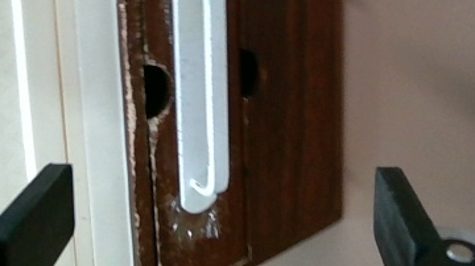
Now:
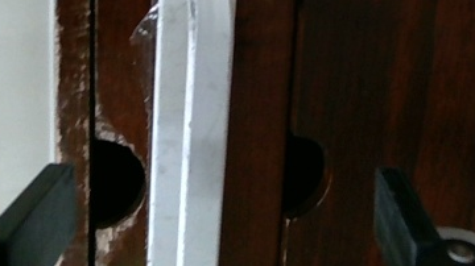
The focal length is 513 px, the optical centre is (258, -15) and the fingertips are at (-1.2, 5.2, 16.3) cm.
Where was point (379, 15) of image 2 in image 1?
out of view
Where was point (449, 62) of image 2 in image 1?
[313, 0]
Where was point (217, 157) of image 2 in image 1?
[223, 56]
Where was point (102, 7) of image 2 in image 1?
out of view
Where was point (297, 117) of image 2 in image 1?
[245, 39]
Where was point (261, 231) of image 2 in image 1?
[233, 107]
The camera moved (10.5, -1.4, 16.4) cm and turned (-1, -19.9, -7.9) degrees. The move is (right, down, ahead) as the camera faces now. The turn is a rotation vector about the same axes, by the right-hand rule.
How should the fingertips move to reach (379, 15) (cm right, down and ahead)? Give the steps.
Same point in image 1: out of view, so can't triangulate
Depth ≈ 22.3 cm
Right of the camera = (x - centre x) * depth / focal length = (379 - 258) * 22.3 / 513 = 5.3 cm
Down from the camera = (y - centre y) * depth / focal length = (15 - (-15)) * 22.3 / 513 = 1.3 cm
Offset = (right, down, depth) - fingertips = (5.3, 1.3, 22.3) - (-1.2, 5.2, 16.3) = (6.5, -3.9, 6.0) cm
Is that point where the fingertips would close? no
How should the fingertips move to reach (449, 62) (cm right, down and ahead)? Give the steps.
Same point in image 1: (313, 0)
Lens distortion: small
Corrected for the turn = (313, 0) rotated by (1, 19.9, 7.9) degrees = (505, 14)
Parallax in x = 505 - 449 = 56 px
Pixels from centre = 505 - 258 = 247 px
Depth = (focal length * move right - pixels from centre * move ahead) / parallax = (513 * 10.5 - 247 * 16.4) / 56 = (5386.5 - 4050.8) / 56 = 1335.7 / 56 = 23.9 cm
Right of the camera = (x - centre x) * depth / focal length = (449 - 258) * 23.9 / 513 = 8.9 cm
Down from the camera = (y - centre y) * depth / focal length = (62 - (-15)) * 23.9 / 513 = 3.6 cm
Offset = (right, down, depth) - fingertips = (8.9, 3.6, 23.9) - (-1.2, 5.2, 16.3) = (10.1, -1.6, 7.6) cm
Is that point where the fingertips would close? no
